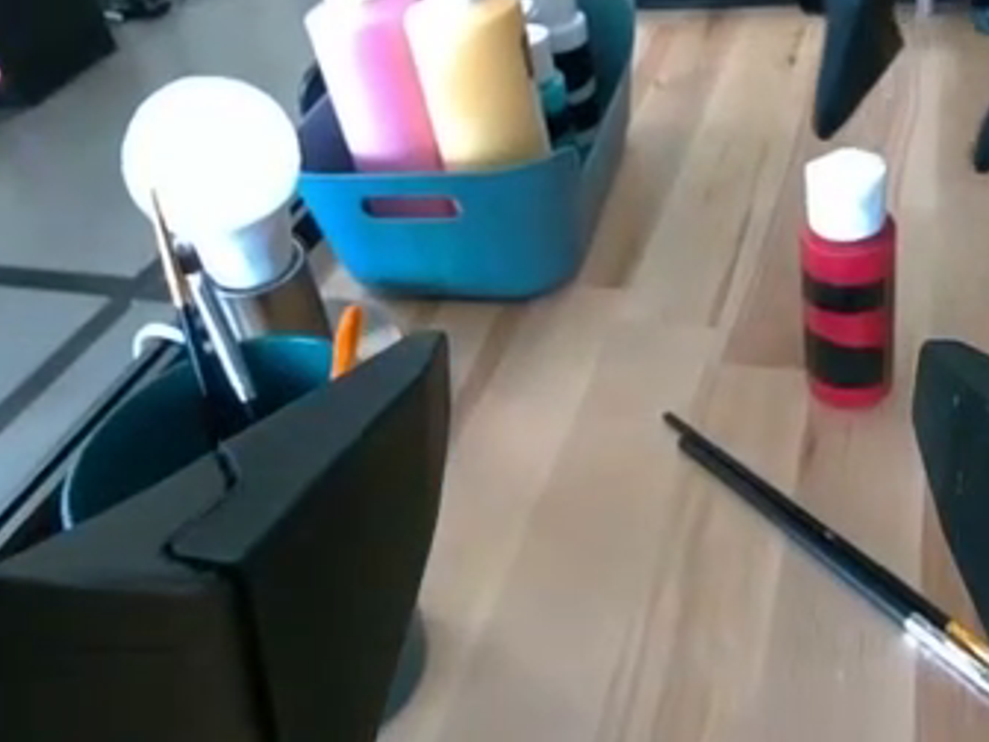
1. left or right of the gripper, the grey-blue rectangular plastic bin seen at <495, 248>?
left
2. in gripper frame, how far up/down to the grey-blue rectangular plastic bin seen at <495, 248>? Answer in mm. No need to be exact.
down 98 mm
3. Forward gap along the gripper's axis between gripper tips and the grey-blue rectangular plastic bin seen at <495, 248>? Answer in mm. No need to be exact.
approximately 303 mm
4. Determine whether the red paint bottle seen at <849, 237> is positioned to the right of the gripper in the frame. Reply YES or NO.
YES
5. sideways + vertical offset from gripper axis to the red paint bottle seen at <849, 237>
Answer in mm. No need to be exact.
right 72 mm, down 56 mm
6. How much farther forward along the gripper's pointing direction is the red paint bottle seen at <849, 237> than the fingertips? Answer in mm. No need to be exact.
approximately 206 mm
